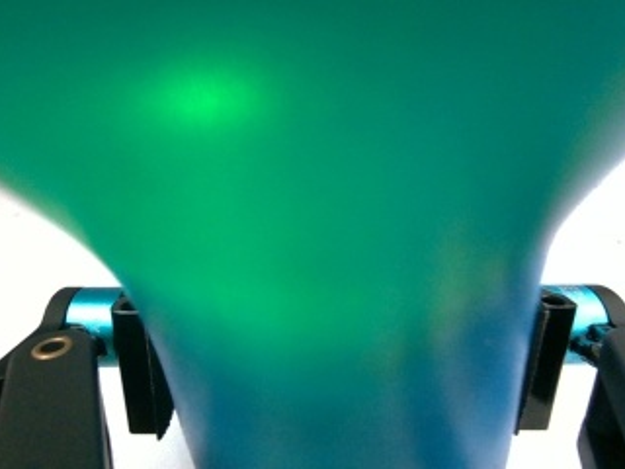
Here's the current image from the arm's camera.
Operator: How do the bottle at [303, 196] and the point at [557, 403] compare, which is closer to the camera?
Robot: The bottle at [303, 196], it seems.
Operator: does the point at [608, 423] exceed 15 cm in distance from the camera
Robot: nope
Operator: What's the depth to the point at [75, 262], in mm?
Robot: The camera is 207 mm from the point at [75, 262].
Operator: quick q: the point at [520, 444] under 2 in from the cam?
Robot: nope
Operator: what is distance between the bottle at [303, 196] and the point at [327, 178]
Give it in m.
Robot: That's roughly 0.003 m.
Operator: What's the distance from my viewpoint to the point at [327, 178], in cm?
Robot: About 4.4 cm from the camera.
